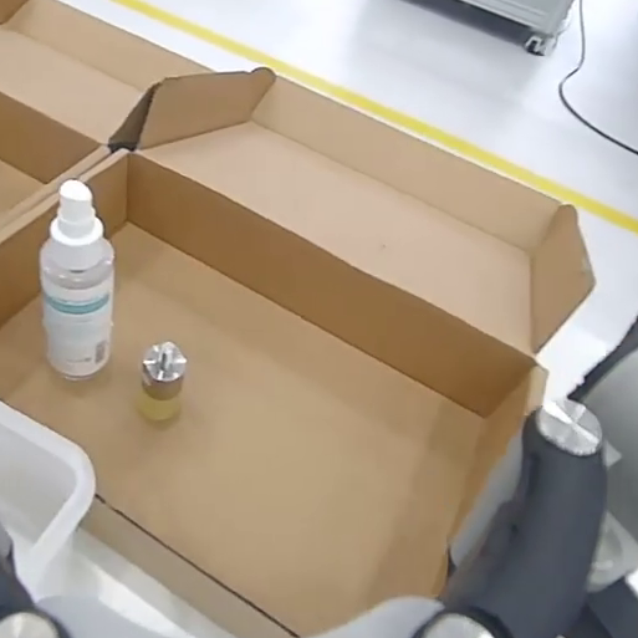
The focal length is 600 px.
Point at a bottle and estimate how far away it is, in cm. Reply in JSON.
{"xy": [77, 282], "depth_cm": 31.8}
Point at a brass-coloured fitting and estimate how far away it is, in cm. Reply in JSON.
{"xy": [161, 377], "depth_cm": 33.8}
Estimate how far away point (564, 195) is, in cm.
177.4
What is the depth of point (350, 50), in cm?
221.8
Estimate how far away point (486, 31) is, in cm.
264.0
